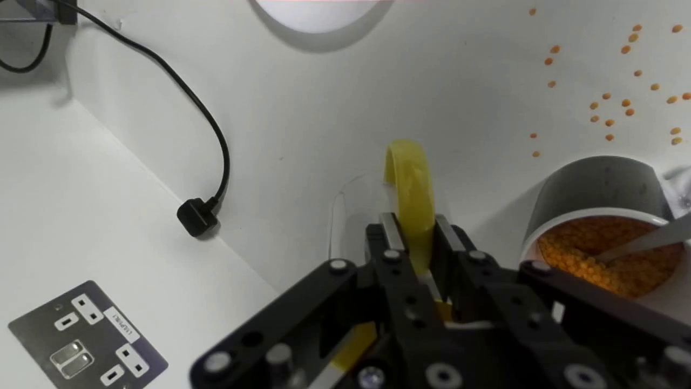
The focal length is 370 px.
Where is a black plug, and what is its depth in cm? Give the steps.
Location: (197, 219)
Opposite edges: (183, 225), (217, 202)
Span in the image = √((217 − 183)² + (225 − 202)²) = 41 px
True span ≈ 5.8 cm
Depth = focal length × true span ÷ span in the image = 370 × 5.8 ÷ 41 = 52.3 cm
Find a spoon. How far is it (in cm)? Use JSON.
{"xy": [672, 233], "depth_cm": 17.3}
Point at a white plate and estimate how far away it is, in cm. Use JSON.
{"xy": [308, 17], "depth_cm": 33.5}
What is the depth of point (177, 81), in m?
0.449
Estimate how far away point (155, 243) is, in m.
0.516
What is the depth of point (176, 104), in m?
0.498
